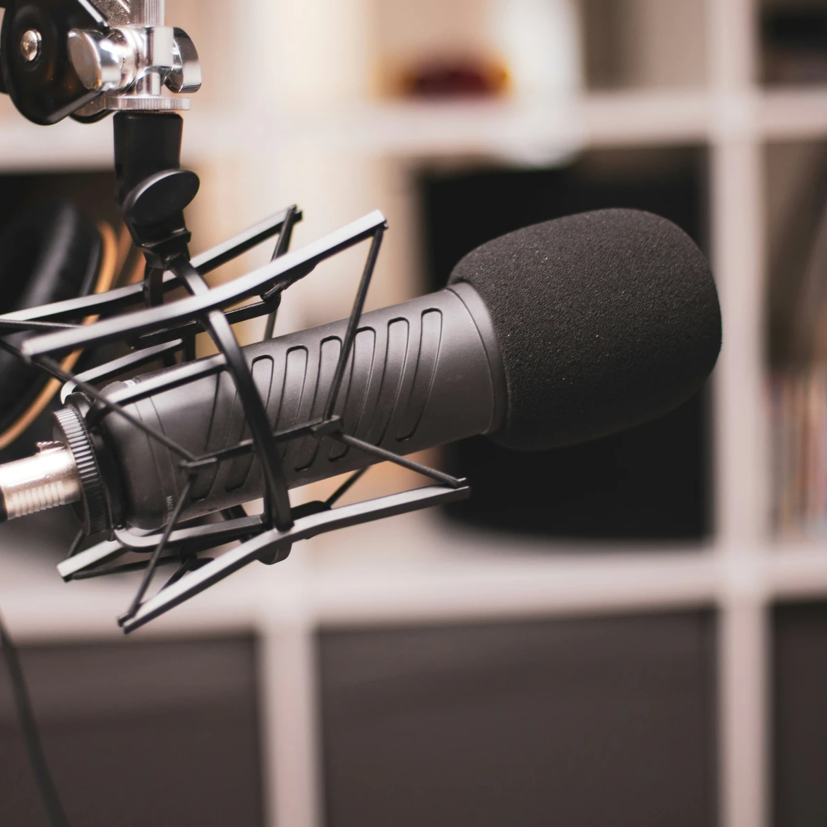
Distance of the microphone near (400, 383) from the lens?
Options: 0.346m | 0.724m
0.346m
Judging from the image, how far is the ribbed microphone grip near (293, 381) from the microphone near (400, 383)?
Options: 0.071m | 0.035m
0.035m
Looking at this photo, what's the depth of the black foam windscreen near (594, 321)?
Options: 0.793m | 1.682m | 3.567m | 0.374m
0.374m
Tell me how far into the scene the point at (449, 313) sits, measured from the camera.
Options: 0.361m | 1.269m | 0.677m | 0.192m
0.361m
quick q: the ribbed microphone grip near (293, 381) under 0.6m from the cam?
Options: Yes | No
Yes
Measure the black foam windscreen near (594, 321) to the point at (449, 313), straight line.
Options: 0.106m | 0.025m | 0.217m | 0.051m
0.051m
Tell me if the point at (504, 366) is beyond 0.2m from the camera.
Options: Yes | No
Yes
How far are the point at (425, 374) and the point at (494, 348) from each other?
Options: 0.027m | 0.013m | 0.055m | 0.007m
0.027m
